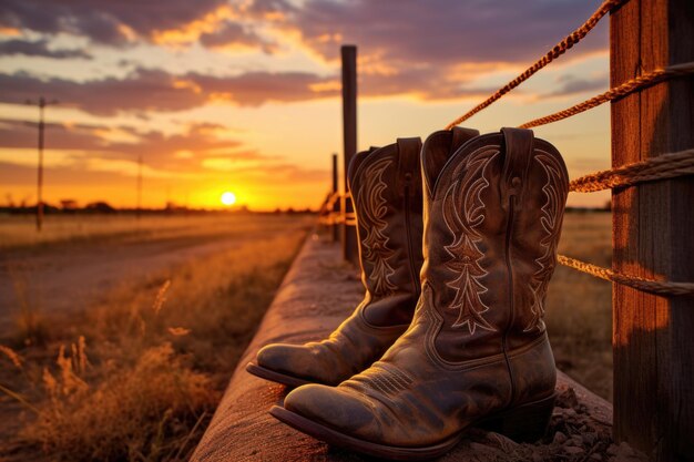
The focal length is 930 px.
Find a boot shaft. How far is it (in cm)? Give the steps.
Position in the image: (489, 239)
Opposite edges: (476, 357), (504, 129)
Apparent size = sqrt((504 - 476)^2 + (357 - 129)^2) = 230 px
Real size: about 23.5 cm
Depth = focal length * real size / apparent size = 930 * 23.5 / 230 = 95.0 cm
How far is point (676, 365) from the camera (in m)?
0.893
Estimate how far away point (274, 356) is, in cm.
107.7
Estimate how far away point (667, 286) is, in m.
0.882
